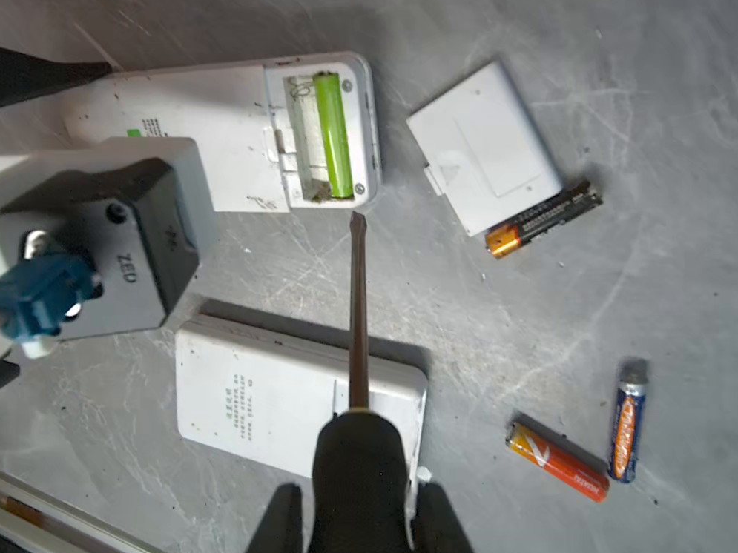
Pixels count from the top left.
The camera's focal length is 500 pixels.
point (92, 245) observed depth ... 10 centimeters
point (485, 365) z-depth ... 22 centimeters
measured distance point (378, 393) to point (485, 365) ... 5 centimeters
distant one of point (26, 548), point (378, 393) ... point (26, 548)
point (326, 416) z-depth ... 23 centimeters
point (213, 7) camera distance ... 20 centimeters
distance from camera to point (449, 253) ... 21 centimeters
